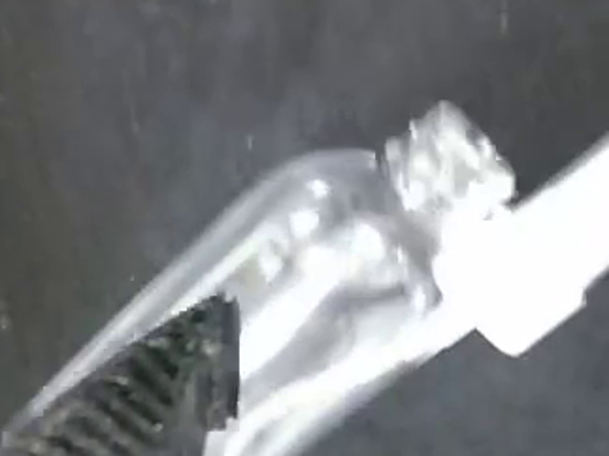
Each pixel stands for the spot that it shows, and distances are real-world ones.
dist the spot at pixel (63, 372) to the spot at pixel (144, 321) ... 2.5 cm
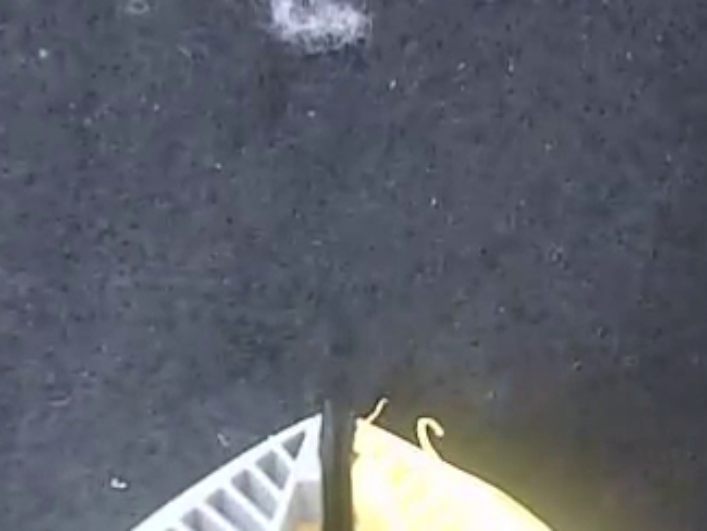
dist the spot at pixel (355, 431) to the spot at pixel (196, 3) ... 6.4 cm
